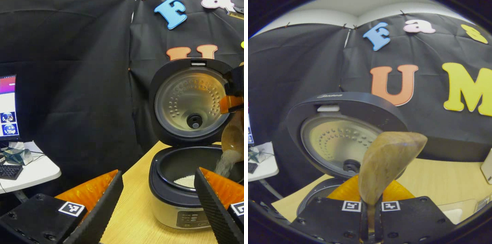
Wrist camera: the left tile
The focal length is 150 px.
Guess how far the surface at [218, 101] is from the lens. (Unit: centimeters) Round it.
29
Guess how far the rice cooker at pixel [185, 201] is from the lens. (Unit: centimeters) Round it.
18
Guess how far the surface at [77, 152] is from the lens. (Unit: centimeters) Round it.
86
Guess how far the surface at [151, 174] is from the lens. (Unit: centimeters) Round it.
27
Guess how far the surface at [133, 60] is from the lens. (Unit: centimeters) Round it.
90
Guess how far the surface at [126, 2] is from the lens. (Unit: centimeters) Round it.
81
